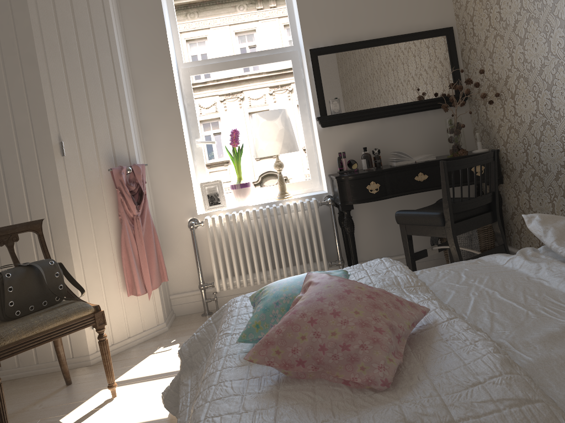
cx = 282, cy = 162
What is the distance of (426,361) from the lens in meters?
1.10

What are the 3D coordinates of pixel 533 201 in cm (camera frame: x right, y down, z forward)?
(150, 23, 290)

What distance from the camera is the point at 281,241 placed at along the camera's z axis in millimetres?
3351

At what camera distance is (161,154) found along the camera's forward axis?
3473mm

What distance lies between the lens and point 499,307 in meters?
1.43

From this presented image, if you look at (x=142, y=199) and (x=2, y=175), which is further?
(x=142, y=199)

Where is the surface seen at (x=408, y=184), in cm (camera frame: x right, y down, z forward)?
(82, 14, 316)

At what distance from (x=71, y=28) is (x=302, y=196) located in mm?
1880

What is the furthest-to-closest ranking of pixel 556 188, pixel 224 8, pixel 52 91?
pixel 224 8 > pixel 52 91 > pixel 556 188

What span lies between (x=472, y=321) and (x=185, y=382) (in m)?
1.03

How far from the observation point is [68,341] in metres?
2.82

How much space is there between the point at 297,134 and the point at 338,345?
2.74 metres

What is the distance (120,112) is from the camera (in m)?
3.14

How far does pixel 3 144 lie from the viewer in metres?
2.79

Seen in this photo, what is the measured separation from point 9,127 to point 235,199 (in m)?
1.52

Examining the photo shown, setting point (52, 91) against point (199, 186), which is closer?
point (52, 91)

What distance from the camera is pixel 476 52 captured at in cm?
330

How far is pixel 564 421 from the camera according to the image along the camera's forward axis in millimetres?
809

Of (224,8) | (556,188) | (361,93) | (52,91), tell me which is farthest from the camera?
(224,8)

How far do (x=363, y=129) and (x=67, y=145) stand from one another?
1970 millimetres

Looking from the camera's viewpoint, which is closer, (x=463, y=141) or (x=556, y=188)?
(x=556, y=188)

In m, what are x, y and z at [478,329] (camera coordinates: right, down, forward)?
(0.48, 0.41, 1.18)

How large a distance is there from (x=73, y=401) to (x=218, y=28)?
2652 mm
